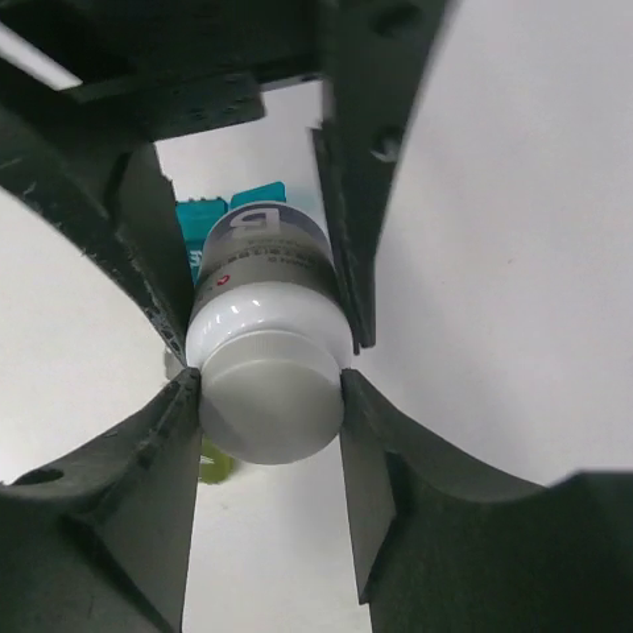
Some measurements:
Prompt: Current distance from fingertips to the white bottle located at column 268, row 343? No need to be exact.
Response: 2 centimeters in a straight line.

